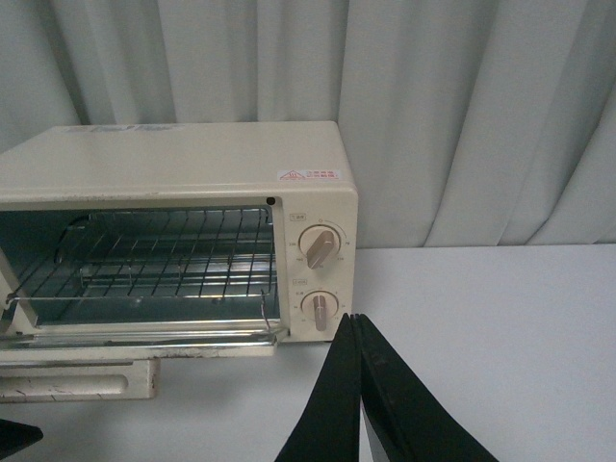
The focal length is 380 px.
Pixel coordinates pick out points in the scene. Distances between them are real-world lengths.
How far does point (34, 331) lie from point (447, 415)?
1.467 ft

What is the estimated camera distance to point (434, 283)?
0.53 meters

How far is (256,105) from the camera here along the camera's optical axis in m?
0.47

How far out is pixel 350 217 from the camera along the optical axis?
1.052 ft

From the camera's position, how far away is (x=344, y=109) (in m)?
0.46

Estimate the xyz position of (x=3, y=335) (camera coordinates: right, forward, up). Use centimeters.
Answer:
(-30.2, 37.5, -9.9)

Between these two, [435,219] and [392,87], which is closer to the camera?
[392,87]

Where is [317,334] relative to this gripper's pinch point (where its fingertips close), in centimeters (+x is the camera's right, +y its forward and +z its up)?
(0.1, 29.5, -7.9)

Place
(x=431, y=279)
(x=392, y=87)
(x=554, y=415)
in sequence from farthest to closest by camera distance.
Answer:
1. (x=431, y=279)
2. (x=392, y=87)
3. (x=554, y=415)

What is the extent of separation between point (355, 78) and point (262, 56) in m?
0.11

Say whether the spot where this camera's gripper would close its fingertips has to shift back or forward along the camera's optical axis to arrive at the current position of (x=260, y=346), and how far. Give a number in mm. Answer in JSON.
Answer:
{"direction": "forward", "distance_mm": 211}

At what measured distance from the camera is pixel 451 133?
49.3cm

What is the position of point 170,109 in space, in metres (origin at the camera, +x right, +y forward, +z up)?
(-0.172, 0.477, 0.158)

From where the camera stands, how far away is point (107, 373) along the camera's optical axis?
25.5cm

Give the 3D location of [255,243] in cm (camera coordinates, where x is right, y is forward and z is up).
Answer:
(-7.3, 52.4, -1.2)

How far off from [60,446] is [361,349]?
0.39 meters

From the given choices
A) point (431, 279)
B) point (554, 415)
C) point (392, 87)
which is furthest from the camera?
point (431, 279)

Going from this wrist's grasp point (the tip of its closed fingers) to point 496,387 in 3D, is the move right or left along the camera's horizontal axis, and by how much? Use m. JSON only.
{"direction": "right", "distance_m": 0.186}

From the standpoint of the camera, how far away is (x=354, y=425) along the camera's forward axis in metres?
0.06

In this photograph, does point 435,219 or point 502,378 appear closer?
point 502,378

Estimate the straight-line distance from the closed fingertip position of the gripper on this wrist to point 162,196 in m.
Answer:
0.25

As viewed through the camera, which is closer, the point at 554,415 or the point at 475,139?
the point at 554,415

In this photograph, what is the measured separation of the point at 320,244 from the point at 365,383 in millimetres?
247

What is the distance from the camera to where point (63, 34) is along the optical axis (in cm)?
44.0

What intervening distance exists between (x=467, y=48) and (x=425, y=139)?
0.365 ft

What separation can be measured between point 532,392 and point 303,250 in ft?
0.92

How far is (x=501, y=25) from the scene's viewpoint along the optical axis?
39.7 cm
